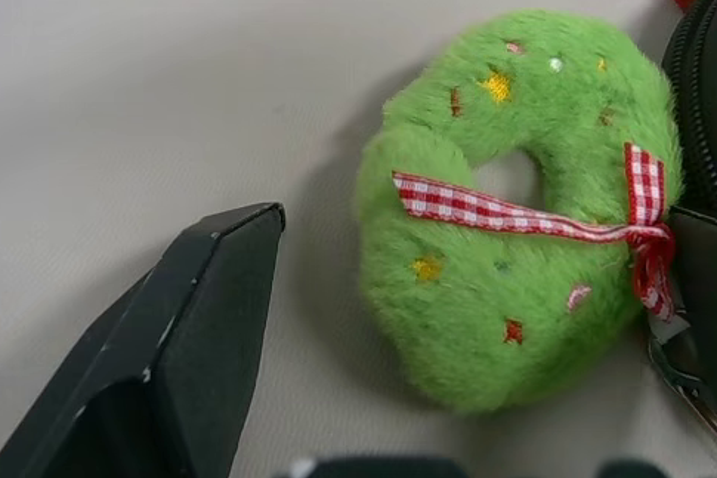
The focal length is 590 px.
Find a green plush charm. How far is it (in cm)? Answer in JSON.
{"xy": [501, 298], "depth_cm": 8.9}
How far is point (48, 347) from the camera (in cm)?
9.3
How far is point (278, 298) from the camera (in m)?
0.10
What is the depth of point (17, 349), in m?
0.09
